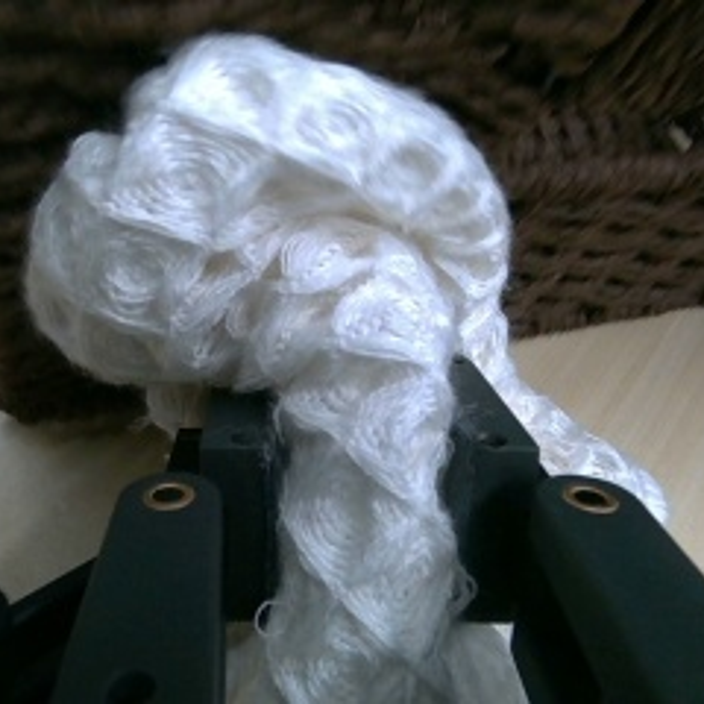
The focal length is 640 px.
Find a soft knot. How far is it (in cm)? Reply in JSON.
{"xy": [280, 277], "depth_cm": 7.3}
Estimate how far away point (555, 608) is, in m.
0.066
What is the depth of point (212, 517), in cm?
6.6
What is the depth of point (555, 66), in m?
0.089
